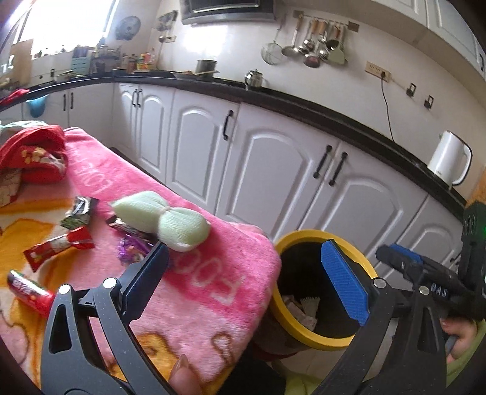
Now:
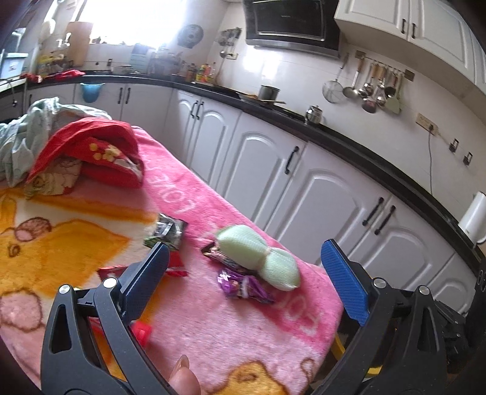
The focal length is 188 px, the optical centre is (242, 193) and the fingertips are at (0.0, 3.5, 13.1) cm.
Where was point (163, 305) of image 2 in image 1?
[72, 276]
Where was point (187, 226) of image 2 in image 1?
[99, 203]
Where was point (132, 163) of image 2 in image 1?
[54, 158]
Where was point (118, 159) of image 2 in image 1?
[43, 157]
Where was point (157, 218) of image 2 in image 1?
[74, 200]
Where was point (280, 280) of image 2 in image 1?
[171, 239]
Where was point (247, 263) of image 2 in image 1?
[143, 227]
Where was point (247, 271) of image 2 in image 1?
[146, 235]
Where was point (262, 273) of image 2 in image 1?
[158, 234]
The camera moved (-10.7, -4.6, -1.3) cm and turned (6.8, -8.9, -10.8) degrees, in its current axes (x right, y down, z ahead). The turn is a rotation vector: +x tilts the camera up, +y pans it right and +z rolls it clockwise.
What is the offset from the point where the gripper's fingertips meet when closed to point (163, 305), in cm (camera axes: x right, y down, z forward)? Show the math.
Same point in image 1: (72, 276)
Lens distortion: too large to triangulate
Depth ≈ 16.8 cm
Right of the camera ≈ -8.8 cm
Down from the camera ≈ 12.5 cm
Offset = (right, down, depth) - fingertips = (-8.8, 12.5, 16.8) - (0.0, 3.5, 13.1) = (-8.8, 9.0, 3.7) cm
If I closed now, would that point be between the fingertips? no
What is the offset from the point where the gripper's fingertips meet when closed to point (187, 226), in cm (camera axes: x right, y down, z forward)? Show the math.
Same point in image 1: (99, 203)
Lens distortion: too large to triangulate
Depth ≈ 27.6 cm
Right of the camera ≈ -8.5 cm
Down from the camera ≈ 5.1 cm
Offset = (right, down, depth) - fingertips = (-8.5, 5.1, 27.6) - (0.0, 3.5, 13.1) = (-8.5, 1.6, 14.5) cm
If I closed now, would that point be between the fingertips? no
